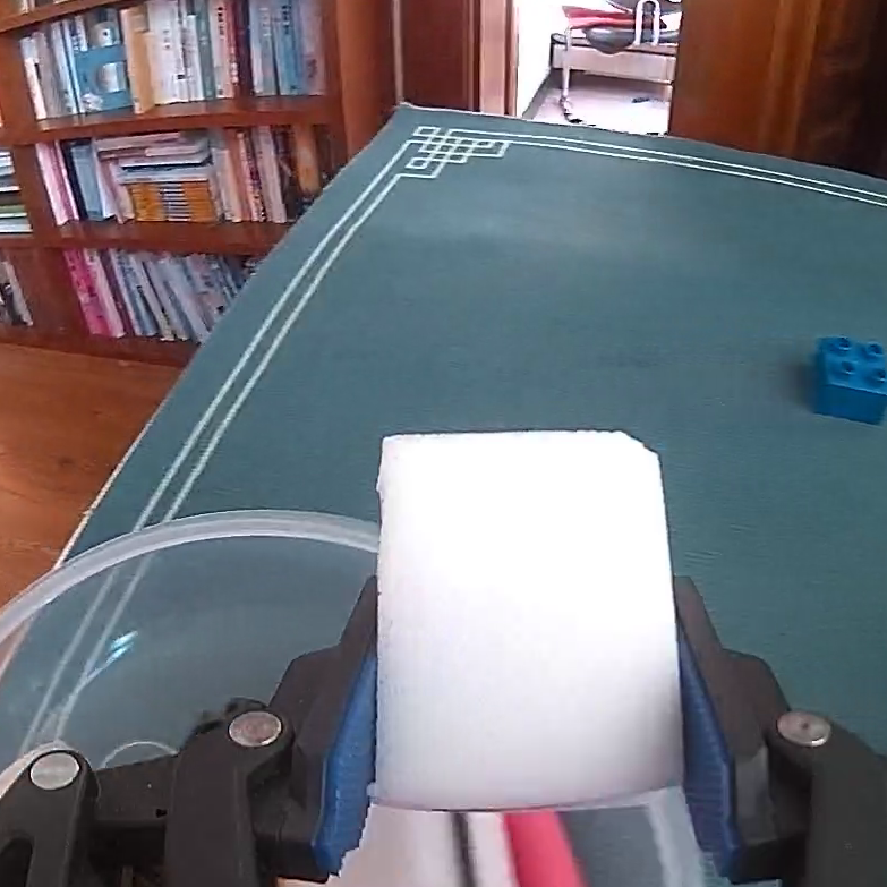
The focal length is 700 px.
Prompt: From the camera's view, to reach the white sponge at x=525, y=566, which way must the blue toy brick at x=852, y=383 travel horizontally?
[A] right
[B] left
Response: [B]

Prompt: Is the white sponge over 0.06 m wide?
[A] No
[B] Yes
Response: [A]

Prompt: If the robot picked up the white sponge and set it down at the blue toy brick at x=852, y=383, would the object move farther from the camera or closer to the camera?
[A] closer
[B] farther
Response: [B]

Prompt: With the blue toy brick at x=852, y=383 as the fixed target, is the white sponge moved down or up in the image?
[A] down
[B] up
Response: [B]

